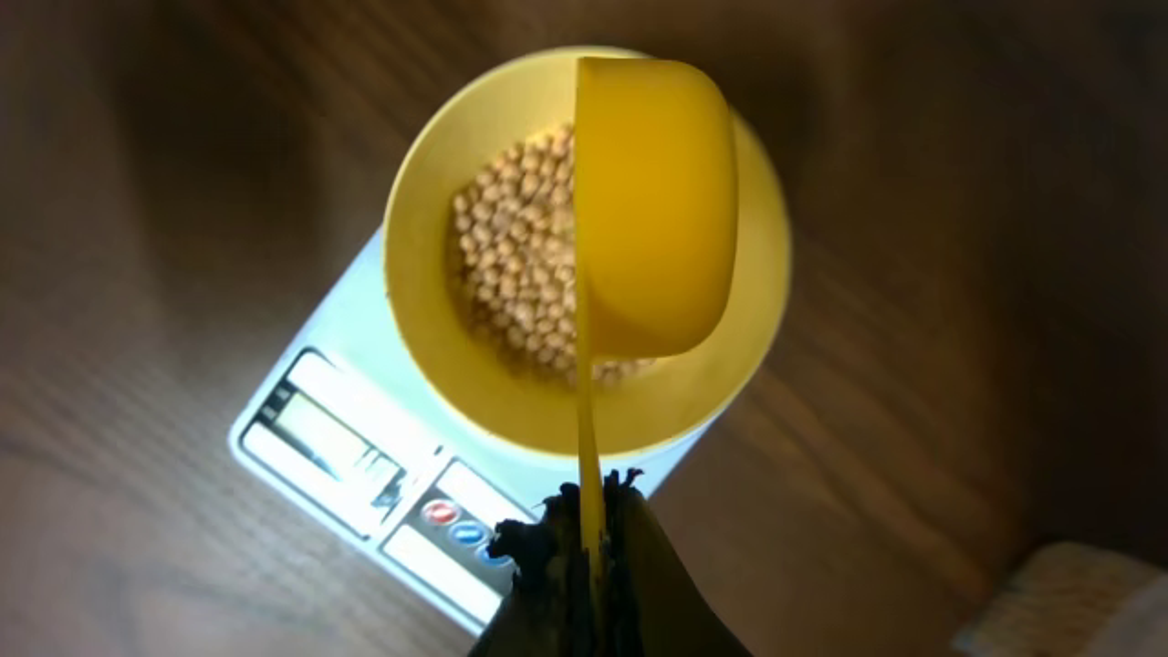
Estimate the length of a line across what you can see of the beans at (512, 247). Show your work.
Real size ≈ 7.4 cm
Edge pixels: (512, 147), (514, 360)
Size in the image = sqrt((514 - 512)^2 + (360 - 147)^2) = 213 px
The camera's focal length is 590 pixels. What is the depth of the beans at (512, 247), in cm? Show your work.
Distance = focal length * real size / size in the image = 590 * 7.4 / 213 = 20.5 cm
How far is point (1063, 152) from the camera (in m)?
0.261
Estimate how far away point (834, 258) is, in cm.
26.1
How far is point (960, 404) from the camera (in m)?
0.270
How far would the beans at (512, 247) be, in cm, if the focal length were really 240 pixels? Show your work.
Distance = focal length * real size / size in the image = 240 * 7.4 / 213 = 8.3 cm
